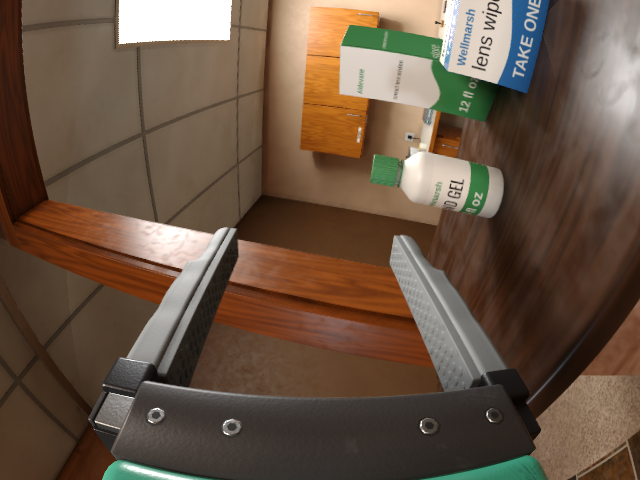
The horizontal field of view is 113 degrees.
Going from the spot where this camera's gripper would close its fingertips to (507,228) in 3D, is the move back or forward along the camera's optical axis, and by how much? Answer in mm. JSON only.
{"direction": "forward", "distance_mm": 108}

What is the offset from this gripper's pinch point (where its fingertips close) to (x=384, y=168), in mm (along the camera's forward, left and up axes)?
(152, -68, 76)

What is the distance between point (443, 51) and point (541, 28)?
0.354 feet

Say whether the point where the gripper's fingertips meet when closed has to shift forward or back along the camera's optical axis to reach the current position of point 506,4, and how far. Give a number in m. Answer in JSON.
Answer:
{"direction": "forward", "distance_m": 0.030}

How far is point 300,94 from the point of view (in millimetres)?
2983

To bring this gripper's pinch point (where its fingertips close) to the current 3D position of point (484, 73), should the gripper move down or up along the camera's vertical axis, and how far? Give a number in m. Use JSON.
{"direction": "up", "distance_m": 0.159}

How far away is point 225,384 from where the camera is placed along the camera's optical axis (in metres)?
1.658

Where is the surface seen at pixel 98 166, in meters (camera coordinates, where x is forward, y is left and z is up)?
(1.227, 1.025, 0.340)

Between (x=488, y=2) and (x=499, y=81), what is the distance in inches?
3.04

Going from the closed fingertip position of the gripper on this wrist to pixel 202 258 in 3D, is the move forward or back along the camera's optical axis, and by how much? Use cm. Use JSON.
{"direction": "back", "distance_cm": 3.9}

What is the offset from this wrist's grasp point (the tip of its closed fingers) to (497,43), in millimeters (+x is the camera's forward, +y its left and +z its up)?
(57, -163, 182)

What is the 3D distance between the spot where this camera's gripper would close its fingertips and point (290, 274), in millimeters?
419

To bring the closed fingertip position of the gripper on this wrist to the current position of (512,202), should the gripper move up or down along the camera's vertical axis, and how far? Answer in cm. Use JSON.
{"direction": "up", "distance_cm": 3.9}

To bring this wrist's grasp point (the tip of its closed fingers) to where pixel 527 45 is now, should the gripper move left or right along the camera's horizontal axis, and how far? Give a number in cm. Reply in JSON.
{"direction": "right", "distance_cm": 19.3}

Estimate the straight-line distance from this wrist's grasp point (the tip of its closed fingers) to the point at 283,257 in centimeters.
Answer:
45.9

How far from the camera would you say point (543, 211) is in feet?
0.690

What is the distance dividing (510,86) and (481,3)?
0.084 m

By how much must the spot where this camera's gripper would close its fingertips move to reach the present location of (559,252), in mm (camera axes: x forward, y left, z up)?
(12, -167, -5)

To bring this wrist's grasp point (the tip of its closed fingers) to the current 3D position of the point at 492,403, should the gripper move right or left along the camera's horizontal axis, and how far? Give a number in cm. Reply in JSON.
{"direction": "right", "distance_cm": 3.9}

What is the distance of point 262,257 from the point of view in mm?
615
